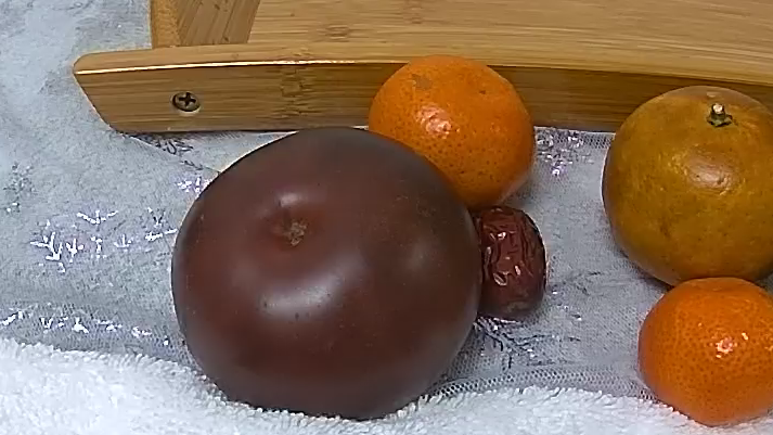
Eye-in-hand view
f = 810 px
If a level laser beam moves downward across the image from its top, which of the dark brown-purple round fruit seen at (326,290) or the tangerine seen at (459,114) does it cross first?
the tangerine
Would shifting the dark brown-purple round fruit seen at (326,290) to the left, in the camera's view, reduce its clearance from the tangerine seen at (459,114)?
no
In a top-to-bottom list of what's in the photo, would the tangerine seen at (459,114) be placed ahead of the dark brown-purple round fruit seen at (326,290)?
yes
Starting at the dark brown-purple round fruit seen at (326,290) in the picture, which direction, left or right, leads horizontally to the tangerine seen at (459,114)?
right
